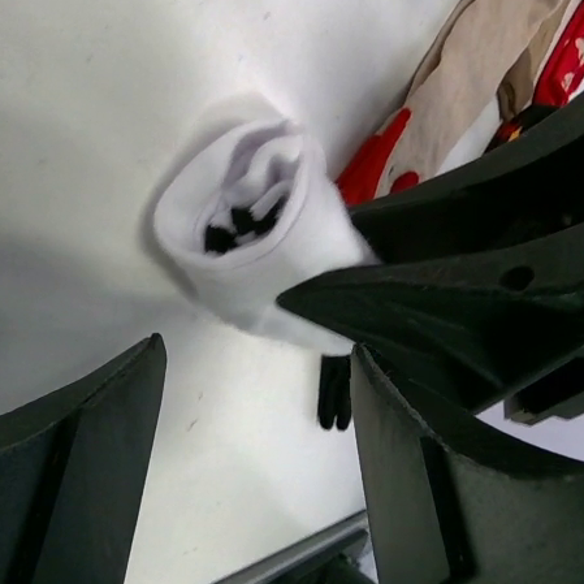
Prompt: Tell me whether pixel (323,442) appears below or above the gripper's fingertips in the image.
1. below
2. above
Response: 1.

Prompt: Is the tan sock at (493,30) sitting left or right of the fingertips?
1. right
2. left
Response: 1.

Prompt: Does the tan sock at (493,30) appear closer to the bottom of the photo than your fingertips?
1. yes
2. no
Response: 2.

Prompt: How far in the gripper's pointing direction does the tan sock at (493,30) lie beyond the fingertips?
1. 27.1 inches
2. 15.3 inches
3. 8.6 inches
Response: 3.

